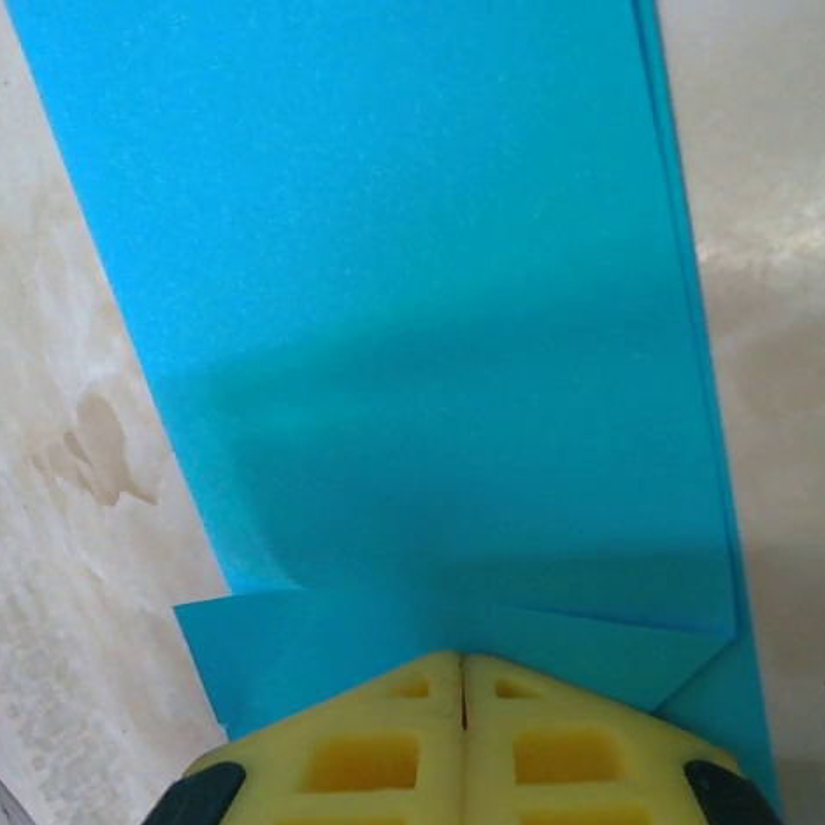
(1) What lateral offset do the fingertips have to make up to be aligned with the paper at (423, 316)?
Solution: Left 4 millimetres
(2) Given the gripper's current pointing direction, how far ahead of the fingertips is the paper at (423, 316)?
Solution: 7 millimetres
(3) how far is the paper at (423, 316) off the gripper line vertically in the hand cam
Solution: Up 50 millimetres
